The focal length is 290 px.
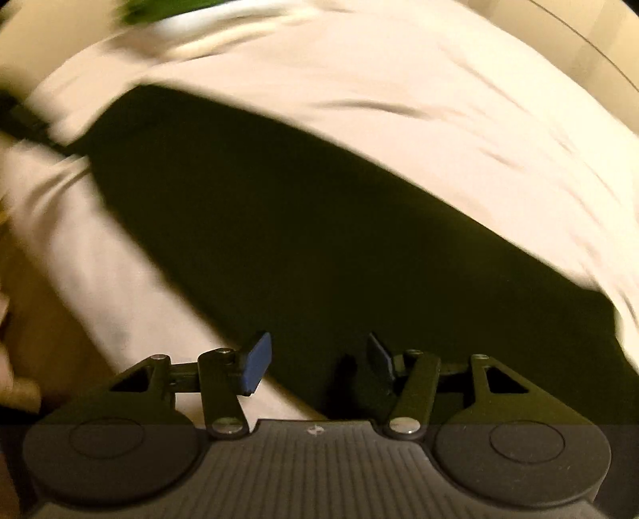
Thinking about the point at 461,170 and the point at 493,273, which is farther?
the point at 461,170

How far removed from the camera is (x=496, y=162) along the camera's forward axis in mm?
319

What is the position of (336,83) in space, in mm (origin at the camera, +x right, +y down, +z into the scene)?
(25, -235, 328)

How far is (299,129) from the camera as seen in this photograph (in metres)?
0.27

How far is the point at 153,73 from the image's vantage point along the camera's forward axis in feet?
0.97

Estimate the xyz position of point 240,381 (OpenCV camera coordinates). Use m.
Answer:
(-0.023, 0.034, 0.083)

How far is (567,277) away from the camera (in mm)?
265

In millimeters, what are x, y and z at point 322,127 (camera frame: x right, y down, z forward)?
(5, -146, 286)

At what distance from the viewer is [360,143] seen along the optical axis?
0.28 m

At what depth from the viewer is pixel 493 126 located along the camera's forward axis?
0.35m

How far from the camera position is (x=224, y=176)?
23.5 centimetres

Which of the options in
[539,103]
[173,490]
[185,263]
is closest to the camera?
[173,490]

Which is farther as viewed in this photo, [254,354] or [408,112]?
[408,112]

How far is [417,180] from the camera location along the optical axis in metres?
0.28

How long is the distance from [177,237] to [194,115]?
0.15m

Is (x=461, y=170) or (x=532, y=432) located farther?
(x=461, y=170)

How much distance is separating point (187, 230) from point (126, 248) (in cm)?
5.3

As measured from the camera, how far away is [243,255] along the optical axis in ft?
0.69

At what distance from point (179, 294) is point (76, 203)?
150 mm

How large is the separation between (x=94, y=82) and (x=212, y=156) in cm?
29.0

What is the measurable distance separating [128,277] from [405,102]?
0.37m

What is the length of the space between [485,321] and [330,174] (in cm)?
18.4

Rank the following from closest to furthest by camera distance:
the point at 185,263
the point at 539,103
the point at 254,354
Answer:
the point at 254,354 → the point at 185,263 → the point at 539,103
